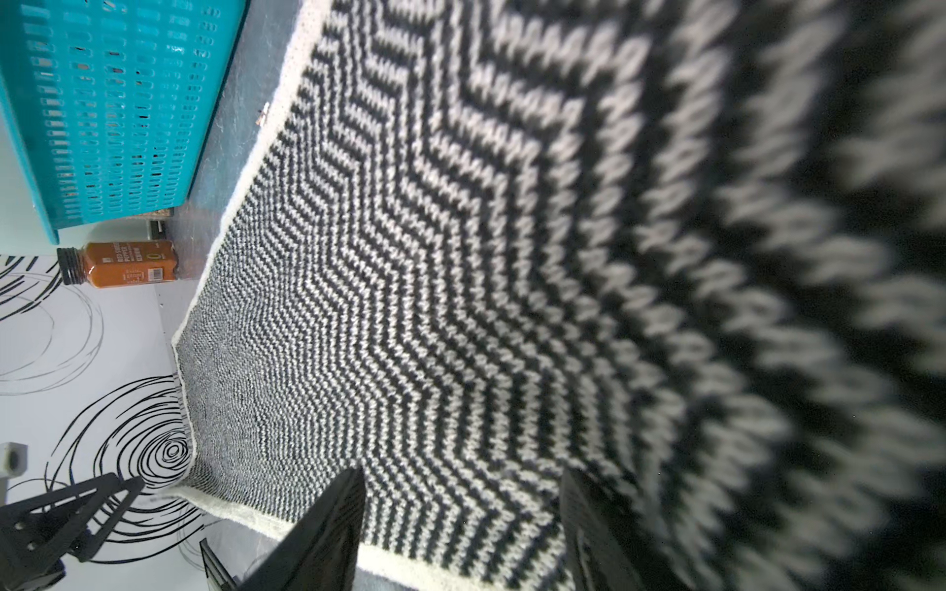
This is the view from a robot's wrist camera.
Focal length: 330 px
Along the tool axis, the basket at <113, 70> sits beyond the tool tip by 6.5 in.
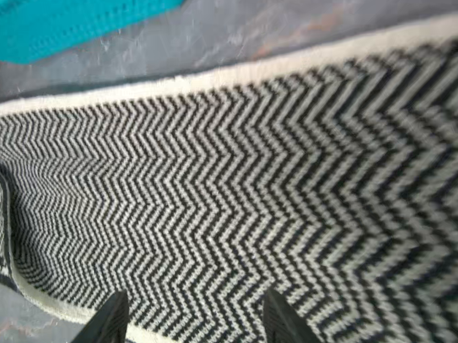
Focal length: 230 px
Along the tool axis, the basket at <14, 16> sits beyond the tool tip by 7.3 in.
